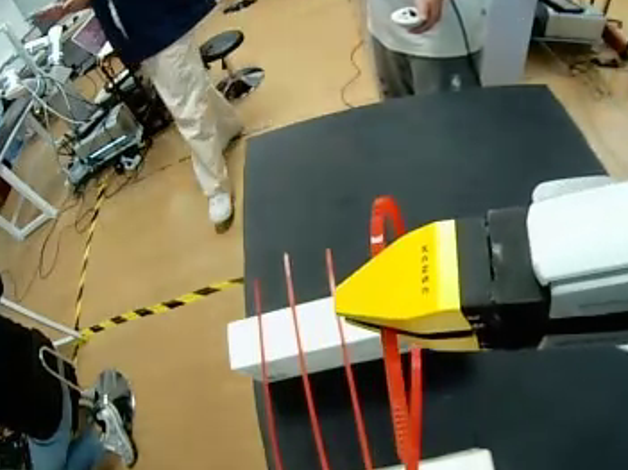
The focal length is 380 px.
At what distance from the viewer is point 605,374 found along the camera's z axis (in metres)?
0.392

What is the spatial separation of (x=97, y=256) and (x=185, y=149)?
80.6 cm

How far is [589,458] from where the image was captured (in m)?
0.341

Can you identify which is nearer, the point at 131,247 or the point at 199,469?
the point at 199,469

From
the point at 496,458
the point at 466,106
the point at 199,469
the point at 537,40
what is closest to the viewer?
the point at 496,458

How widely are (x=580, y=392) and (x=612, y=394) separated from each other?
0.055 meters

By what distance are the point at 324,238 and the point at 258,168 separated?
240 millimetres

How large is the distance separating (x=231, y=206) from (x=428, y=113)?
1212 millimetres

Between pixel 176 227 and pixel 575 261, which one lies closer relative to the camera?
pixel 575 261

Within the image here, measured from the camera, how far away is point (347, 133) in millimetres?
758

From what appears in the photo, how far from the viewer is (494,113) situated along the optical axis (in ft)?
2.279

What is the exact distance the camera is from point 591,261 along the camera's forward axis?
63 mm

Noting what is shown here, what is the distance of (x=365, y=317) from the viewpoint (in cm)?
11.1

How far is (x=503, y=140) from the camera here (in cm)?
65.2

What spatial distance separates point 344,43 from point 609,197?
2.636 m

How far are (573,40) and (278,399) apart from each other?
2.567 meters

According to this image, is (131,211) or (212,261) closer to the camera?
(212,261)

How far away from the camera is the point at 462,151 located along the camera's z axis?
66.0 centimetres

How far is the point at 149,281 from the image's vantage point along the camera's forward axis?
1.768 metres

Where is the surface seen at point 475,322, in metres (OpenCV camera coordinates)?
(0.042, 0.023, 0.091)

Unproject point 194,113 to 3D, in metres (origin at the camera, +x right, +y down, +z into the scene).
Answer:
(-0.531, -0.530, 1.519)

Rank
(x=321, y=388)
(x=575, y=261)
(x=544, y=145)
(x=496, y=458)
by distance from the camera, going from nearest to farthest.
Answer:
(x=575, y=261) < (x=496, y=458) < (x=321, y=388) < (x=544, y=145)

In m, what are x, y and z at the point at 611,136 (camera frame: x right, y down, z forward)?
(1.441, -0.608, 1.471)
